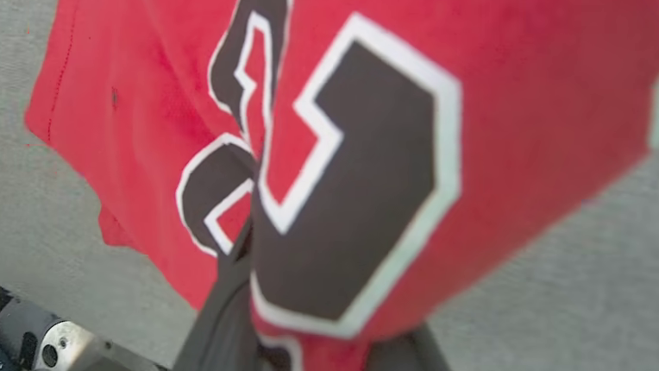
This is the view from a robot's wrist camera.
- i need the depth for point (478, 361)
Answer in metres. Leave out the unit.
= 0.183
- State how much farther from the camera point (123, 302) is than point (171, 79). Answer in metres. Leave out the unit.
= 0.063
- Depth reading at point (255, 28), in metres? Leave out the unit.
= 0.087
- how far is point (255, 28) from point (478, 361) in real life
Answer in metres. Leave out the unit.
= 0.163
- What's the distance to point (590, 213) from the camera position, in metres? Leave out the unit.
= 0.166
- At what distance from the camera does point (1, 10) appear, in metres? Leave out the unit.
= 0.204
